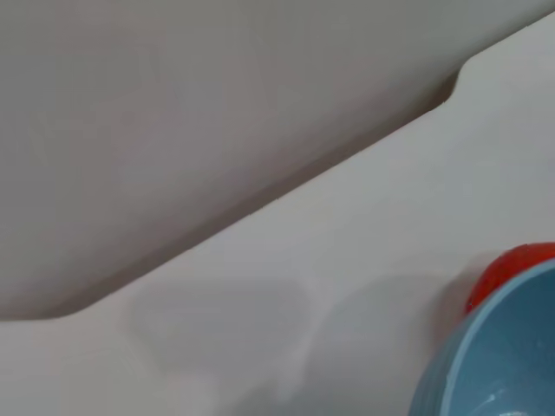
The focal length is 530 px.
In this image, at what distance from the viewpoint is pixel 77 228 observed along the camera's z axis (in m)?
0.307

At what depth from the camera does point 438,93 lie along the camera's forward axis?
46.7 centimetres

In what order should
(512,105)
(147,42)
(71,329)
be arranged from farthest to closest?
(512,105) → (71,329) → (147,42)

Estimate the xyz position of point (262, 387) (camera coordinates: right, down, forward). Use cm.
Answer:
(-0.5, 10.0, 30.0)

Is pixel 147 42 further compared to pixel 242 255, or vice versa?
pixel 242 255

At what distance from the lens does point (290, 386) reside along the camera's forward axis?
0.300 m

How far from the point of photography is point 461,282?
336mm

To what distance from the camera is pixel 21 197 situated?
0.263 meters

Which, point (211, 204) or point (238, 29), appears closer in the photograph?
point (238, 29)

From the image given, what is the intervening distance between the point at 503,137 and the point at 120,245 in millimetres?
290

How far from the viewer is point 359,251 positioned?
34.8 centimetres

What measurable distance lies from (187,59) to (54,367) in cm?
18.9

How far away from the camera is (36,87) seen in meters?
0.223

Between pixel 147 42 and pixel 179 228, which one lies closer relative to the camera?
pixel 147 42

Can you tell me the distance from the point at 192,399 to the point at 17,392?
0.098 m

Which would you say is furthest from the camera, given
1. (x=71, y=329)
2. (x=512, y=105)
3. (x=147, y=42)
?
(x=512, y=105)

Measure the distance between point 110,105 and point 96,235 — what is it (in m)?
0.098

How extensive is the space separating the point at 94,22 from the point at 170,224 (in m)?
0.167

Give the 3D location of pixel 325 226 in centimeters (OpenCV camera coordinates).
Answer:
(3.7, 1.1, 35.8)

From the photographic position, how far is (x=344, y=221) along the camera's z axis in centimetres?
36.0

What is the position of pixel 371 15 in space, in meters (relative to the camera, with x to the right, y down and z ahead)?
(0.062, -0.121, 0.330)

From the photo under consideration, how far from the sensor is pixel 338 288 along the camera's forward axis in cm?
33.3

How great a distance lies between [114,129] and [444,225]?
0.222 metres
